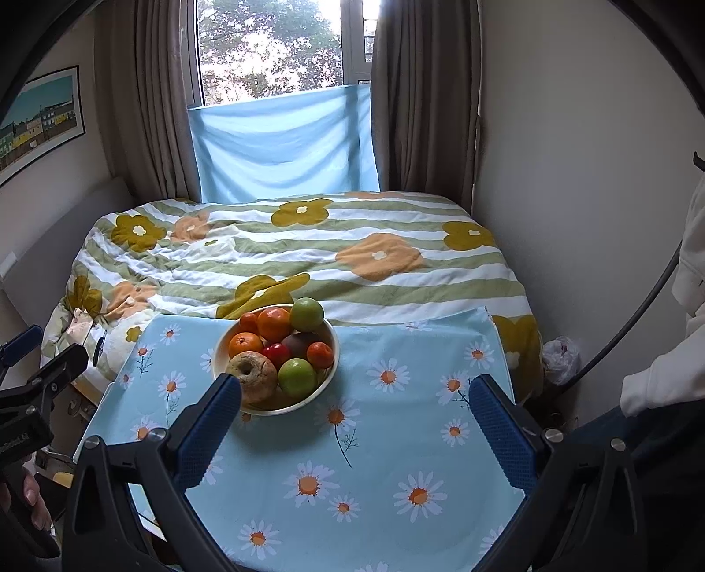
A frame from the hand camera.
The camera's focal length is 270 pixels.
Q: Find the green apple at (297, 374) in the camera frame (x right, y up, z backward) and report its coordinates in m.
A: -0.072, -0.095, -0.334
